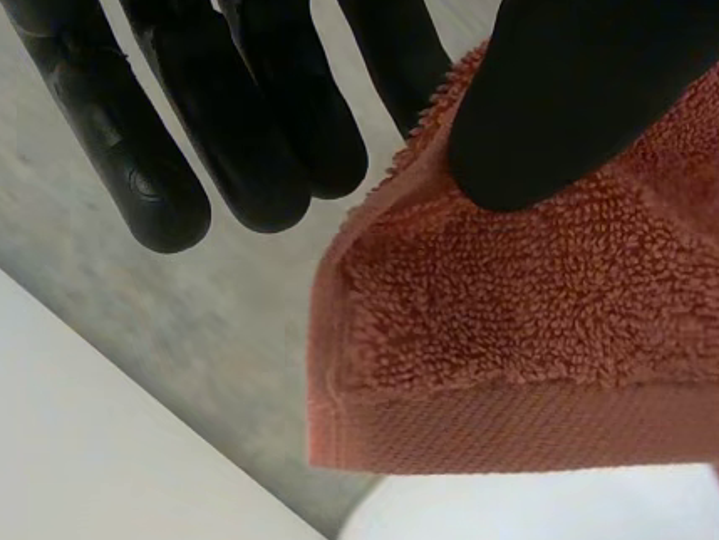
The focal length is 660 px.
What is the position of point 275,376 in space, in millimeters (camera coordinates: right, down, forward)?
(-100, 126, 785)

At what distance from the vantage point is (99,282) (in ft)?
2.444

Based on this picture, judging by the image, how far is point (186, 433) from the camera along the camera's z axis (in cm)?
75.2

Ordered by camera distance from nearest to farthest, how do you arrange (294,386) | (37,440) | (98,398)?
1. (37,440)
2. (98,398)
3. (294,386)

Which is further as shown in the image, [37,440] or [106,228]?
[106,228]

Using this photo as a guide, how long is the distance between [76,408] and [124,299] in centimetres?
15.9

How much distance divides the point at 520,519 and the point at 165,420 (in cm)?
39.8

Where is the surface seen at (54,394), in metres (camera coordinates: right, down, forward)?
(-0.288, 0.118, 0.616)

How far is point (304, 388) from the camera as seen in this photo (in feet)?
2.587

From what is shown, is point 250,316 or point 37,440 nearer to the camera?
point 37,440

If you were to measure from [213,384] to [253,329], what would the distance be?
0.270ft

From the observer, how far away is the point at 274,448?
800 mm

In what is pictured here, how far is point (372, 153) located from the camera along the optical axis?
747 millimetres

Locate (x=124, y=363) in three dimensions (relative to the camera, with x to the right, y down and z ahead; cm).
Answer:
(-27.3, 10.8, 76.2)

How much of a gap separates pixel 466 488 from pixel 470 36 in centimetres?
48.5

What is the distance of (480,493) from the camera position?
627 mm

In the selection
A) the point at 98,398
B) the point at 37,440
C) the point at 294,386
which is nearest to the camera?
the point at 37,440

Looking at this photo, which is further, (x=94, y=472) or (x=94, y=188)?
(x=94, y=188)

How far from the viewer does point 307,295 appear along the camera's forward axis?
770mm

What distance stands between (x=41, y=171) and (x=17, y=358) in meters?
0.217

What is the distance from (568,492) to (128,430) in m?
0.420

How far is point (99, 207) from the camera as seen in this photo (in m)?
0.730

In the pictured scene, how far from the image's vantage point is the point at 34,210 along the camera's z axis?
72.3 centimetres
